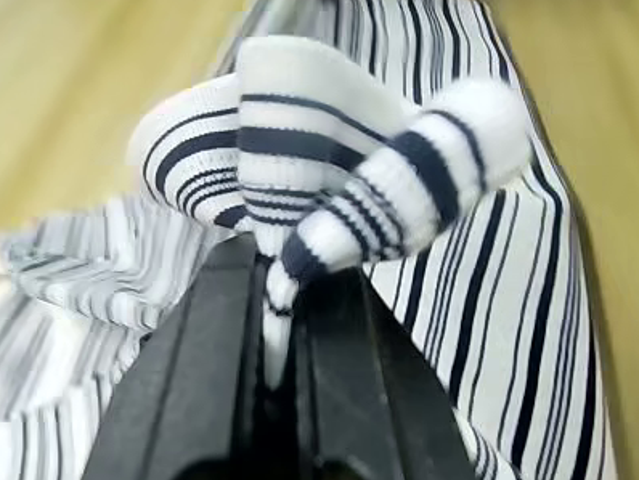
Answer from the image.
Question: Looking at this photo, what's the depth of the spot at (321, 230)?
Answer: 6.6 cm.

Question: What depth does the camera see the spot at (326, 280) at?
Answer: 6.8 cm.

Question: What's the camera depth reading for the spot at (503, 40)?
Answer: 27.4 cm.

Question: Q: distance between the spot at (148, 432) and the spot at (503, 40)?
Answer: 28.4 cm.

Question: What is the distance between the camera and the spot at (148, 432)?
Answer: 5.7 cm.

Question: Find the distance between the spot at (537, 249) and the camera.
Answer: 19.4 cm.

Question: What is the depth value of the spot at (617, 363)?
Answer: 17.3 cm.

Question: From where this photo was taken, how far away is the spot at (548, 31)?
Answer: 26.8 cm.

